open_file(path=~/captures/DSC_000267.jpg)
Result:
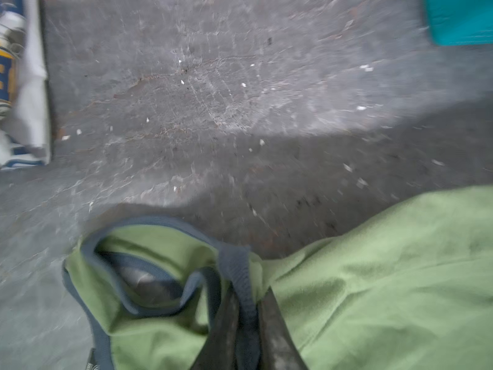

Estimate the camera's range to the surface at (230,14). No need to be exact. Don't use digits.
Twenty-six centimetres.
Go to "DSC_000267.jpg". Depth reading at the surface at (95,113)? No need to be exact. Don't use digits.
Twenty-three centimetres.
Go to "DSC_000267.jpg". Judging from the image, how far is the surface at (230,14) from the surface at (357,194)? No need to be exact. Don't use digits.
Twenty-seven centimetres.
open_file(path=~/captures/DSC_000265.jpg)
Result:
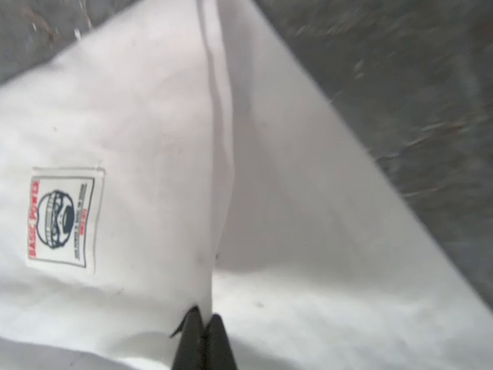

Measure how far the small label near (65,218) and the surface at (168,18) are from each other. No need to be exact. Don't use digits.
Nine centimetres.
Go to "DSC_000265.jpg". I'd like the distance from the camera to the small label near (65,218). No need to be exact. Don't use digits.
Twelve centimetres.
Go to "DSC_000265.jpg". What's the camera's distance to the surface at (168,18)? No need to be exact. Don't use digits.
Eleven centimetres.
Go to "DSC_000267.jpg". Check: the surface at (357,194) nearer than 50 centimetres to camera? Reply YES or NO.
YES.
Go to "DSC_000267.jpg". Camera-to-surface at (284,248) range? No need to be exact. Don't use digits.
Twenty-four centimetres.
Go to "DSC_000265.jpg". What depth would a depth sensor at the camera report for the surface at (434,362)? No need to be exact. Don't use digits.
Thirteen centimetres.
